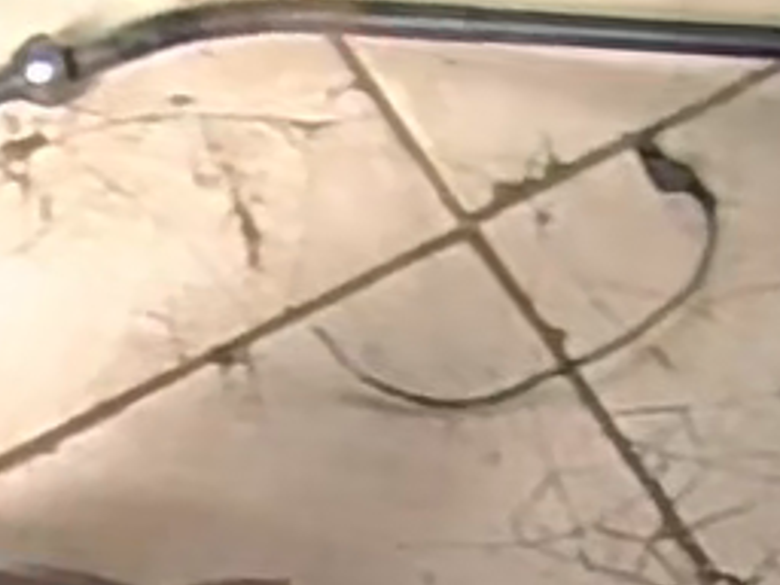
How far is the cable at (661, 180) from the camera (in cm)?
83.7
